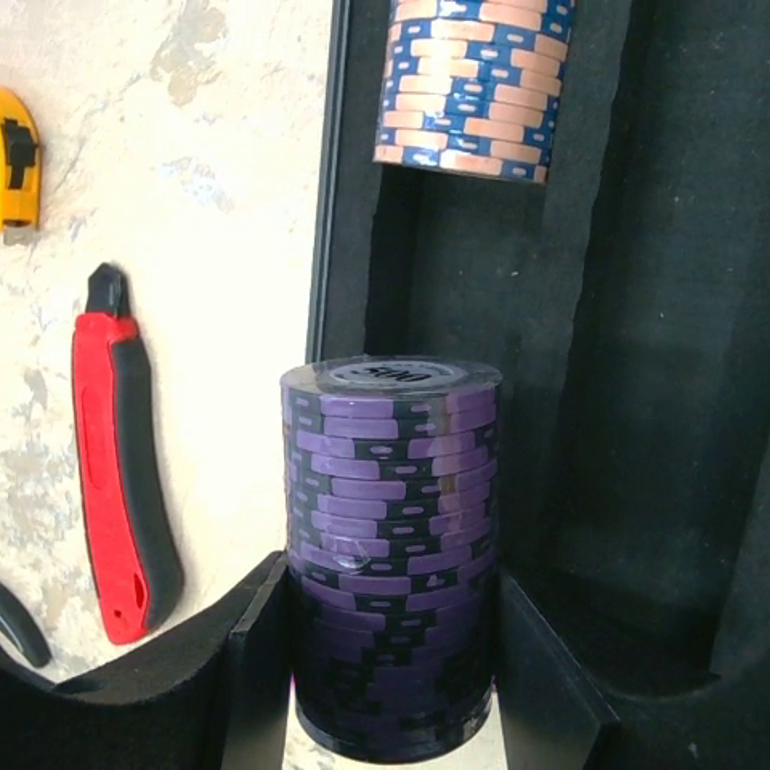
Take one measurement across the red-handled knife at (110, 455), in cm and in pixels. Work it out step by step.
Physical size ≈ 3.2 cm
Edges: (79, 460), (155, 448)
Size in pixels = √((155 − 79)² + (460 − 448)²) = 77 px
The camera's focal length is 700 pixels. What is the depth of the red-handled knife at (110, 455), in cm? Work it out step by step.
Distance = focal length × physical size / size in pixels = 700 × 3.2 / 77 = 29.1 cm
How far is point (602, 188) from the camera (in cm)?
14.2
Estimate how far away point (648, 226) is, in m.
0.156
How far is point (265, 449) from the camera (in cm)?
26.6
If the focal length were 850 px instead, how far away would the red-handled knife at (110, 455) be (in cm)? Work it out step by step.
Distance = focal length × physical size / size in pixels = 850 × 3.2 / 77 = 35.3 cm
